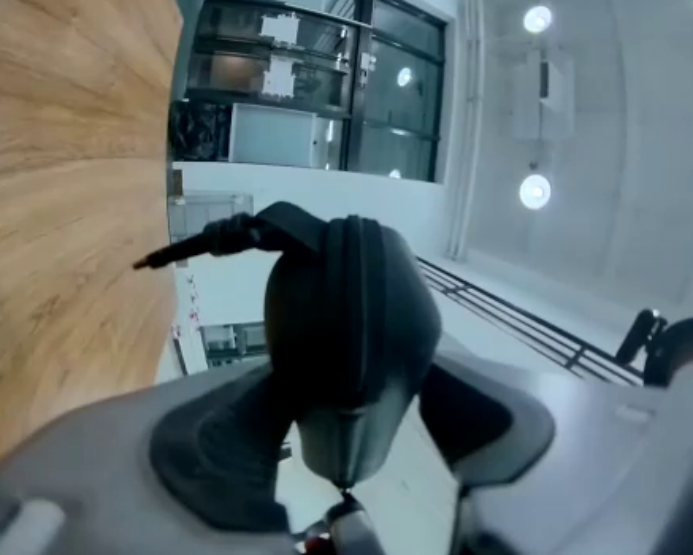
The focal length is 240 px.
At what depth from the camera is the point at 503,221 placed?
143.43 inches

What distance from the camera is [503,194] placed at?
11.645ft

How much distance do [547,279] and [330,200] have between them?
11.293 ft

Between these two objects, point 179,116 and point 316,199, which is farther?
point 316,199

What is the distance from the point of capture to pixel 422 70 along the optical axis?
323.9 cm

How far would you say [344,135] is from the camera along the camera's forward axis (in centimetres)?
326.8

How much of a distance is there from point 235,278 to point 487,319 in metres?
3.078

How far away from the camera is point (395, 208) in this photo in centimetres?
375.6

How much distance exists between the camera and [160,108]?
446 mm

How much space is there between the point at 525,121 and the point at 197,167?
16.517 feet

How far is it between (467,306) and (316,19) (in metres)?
4.444

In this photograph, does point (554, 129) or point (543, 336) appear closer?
point (543, 336)

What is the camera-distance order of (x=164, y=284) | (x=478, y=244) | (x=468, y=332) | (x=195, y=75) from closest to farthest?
1. (x=164, y=284)
2. (x=468, y=332)
3. (x=195, y=75)
4. (x=478, y=244)

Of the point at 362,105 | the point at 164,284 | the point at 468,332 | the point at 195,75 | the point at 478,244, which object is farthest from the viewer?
the point at 478,244

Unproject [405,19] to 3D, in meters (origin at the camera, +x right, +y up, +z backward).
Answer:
(1.069, 4.480, -2.684)

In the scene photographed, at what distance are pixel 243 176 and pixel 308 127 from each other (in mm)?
1249

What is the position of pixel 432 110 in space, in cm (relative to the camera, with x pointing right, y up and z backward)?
(162.3, 306.8, -362.4)

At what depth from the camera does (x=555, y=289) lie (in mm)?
2835

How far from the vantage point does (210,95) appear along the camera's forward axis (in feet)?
7.712

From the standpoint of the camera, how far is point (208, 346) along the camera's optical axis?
12.297 ft

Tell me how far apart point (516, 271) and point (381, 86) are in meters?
3.745

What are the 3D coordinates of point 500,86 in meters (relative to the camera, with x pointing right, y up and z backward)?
(2.858, 3.374, -3.042)

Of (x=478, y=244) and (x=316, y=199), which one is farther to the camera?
(x=478, y=244)
